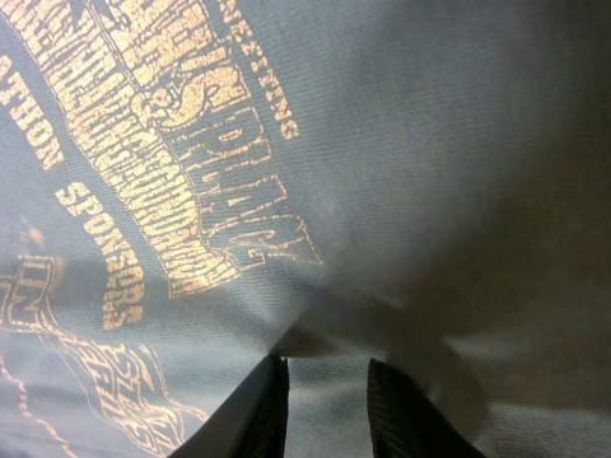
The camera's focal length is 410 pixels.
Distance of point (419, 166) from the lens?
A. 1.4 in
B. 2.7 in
B. 2.7 in

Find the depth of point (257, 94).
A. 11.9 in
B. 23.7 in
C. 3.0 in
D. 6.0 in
C. 3.0 in

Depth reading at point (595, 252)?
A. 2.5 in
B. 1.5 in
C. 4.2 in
A. 2.5 in

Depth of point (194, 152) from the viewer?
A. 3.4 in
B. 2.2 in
A. 3.4 in

